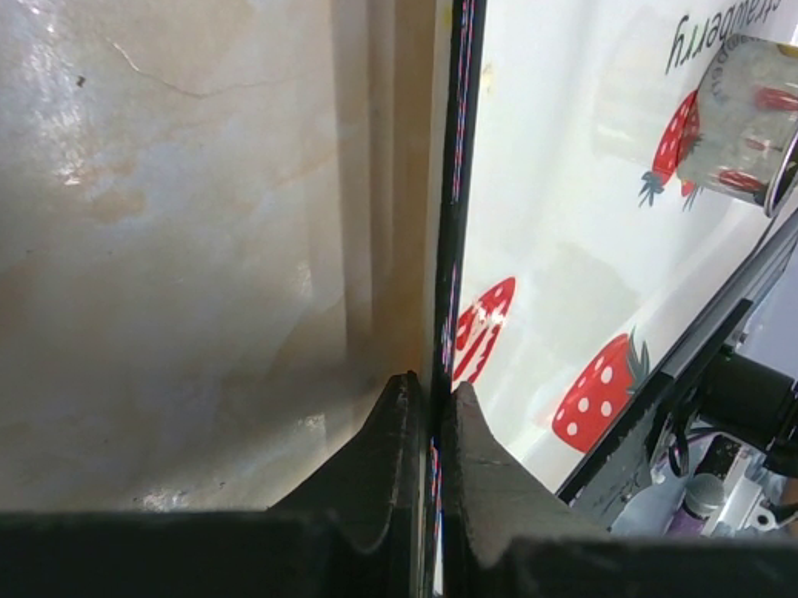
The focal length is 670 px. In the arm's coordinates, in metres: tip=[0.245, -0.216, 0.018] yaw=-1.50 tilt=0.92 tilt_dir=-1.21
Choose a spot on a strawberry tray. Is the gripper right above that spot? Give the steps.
Strawberry tray: pixel (563, 249)
Going straight down, the gripper lands at: (404, 385)
Offset right in the picture ≈ 0.068 m
Offset up in the picture ≈ 0.003 m
Picture right, in the arm's axes = (cos(yaw), sin(yaw)) = (cos(-1.50), sin(-1.50)) = (0.071, -0.997)
Picture up, in the arm's axes = (-sin(yaw), cos(yaw)) = (0.997, 0.071)
Move = offset right · picture right + offset up · picture up = 0.068 · (0.071, -0.997) + 0.003 · (0.997, 0.071) = (0.008, -0.068) m
New position = tip + move = (0.245, -0.216) + (0.008, -0.068) = (0.253, -0.284) m
Length of the move = √(0.008² + (-0.068)²) = 0.068 m
Lined up (within 0.02 m)? 0.068 ≥ 0.02, so no
